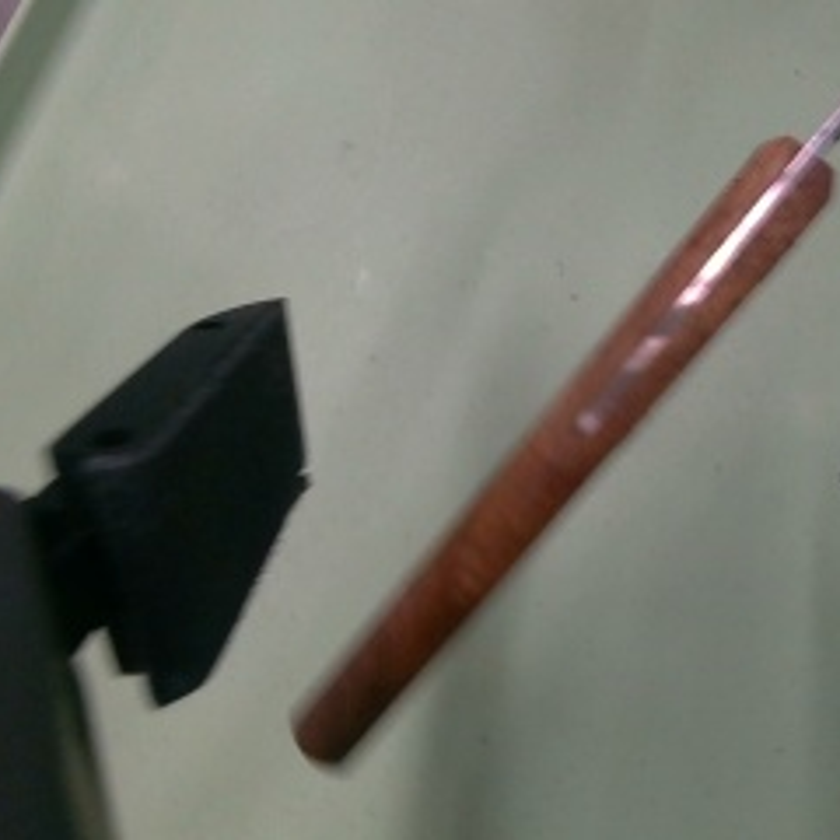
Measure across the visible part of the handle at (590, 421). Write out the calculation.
Physical size ≈ 9.9 cm
Endpoints: (316, 758), (810, 154)
Apparent size = sqrt((810 - 316)^2 + (758 - 154)^2) = 780 px
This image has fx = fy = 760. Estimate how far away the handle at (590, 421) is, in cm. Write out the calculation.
Distance = focal length * physical size / apparent size = 760 * 9.9 / 780 = 9.6 cm
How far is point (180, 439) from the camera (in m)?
0.073
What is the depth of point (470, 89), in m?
0.204
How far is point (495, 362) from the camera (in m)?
0.180
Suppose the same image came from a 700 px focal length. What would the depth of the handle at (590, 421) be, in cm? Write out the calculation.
Distance = focal length * physical size / apparent size = 700 * 9.9 / 780 = 8.9 cm
